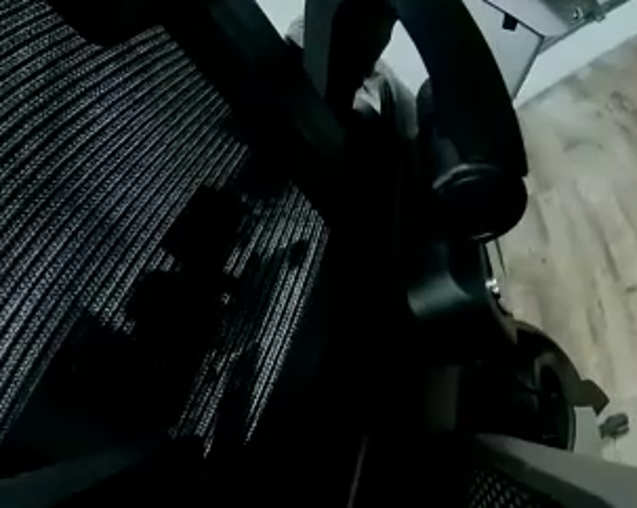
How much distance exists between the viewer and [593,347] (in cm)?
77.9

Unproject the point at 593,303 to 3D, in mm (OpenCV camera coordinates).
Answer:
(924, 151, 854)

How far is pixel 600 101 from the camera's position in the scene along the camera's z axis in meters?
1.211

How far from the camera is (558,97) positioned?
4.896 ft

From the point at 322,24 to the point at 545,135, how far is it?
72.70 inches

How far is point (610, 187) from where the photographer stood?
3.245 feet

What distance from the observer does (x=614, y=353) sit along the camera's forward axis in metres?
0.716

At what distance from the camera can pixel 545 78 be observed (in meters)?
1.618

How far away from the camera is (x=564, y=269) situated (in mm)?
1012

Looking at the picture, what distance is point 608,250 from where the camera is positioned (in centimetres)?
89.4

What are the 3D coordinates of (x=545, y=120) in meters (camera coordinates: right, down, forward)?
(1.264, -0.772, 1.498)

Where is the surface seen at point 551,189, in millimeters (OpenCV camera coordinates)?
(1056, -308, 1244)

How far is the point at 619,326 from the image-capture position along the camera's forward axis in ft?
2.440

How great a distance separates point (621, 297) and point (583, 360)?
0.245 meters
